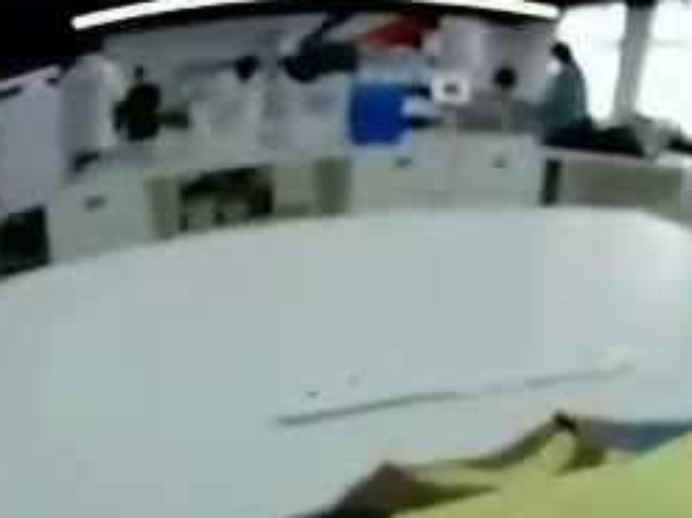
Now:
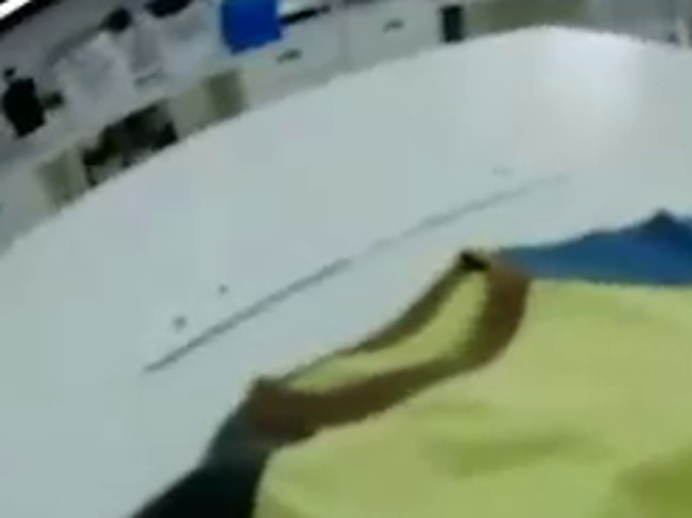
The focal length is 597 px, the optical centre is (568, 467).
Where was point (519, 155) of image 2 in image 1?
[606, 339]
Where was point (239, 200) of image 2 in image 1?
[365, 302]
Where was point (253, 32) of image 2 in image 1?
[376, 126]
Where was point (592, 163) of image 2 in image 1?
[663, 361]
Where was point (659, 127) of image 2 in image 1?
out of view
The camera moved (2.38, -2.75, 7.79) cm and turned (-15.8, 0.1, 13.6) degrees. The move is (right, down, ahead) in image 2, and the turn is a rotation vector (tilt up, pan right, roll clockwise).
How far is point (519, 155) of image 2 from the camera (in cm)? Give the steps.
In image 1: (606, 339)
Lens distortion: too large to triangulate
Depth ≈ 38.3 cm
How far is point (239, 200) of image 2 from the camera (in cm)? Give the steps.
In image 1: (365, 302)
Lens distortion: too large to triangulate
Depth ≈ 38.8 cm
